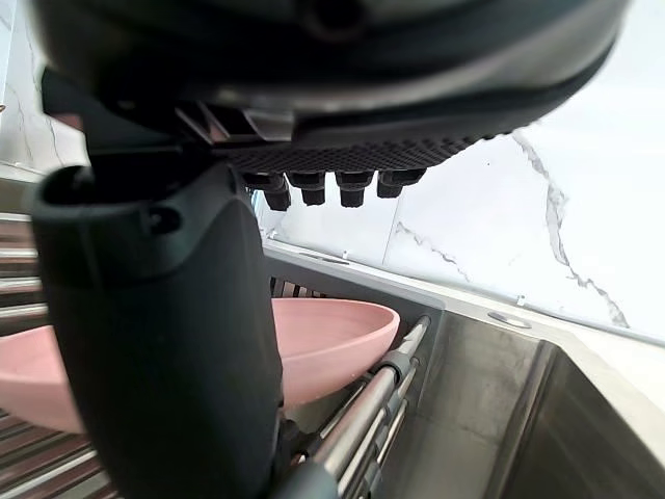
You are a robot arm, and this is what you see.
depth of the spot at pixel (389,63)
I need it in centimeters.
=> That's 4.5cm.
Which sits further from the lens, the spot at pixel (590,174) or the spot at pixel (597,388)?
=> It's the spot at pixel (590,174).
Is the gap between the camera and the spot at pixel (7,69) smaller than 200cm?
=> yep
